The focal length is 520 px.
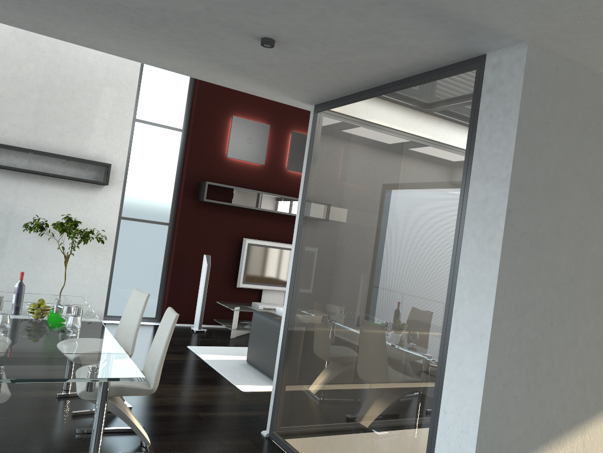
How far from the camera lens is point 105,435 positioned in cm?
380

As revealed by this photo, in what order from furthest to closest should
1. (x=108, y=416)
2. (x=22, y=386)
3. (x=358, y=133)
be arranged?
(x=22, y=386) > (x=108, y=416) > (x=358, y=133)

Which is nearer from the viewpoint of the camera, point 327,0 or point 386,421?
point 327,0

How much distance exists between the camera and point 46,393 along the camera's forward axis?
448 centimetres

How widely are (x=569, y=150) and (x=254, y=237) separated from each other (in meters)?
6.46

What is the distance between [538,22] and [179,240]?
21.7 ft

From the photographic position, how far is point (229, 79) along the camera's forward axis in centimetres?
386

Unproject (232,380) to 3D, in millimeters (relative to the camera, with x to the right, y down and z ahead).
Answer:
(-740, 1646, 5583)

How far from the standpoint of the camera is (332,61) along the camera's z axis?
10.4 feet

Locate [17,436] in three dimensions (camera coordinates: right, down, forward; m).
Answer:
(-1.95, 1.44, 3.57)

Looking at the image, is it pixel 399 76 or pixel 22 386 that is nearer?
pixel 399 76

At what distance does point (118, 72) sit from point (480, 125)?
6276mm

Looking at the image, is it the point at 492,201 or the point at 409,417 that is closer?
the point at 492,201

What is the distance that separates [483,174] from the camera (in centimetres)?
265

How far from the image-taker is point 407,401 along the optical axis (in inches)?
115

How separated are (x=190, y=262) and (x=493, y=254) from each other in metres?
6.32

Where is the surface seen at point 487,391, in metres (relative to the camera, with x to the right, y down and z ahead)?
(0.89, 0.79, 2.50)

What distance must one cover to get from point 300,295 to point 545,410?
190cm

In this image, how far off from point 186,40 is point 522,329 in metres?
2.50

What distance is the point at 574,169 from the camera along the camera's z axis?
2.75m

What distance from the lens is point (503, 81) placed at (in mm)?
2621

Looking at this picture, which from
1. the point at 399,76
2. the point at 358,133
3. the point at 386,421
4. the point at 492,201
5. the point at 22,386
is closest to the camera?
the point at 492,201

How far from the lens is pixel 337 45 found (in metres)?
2.92
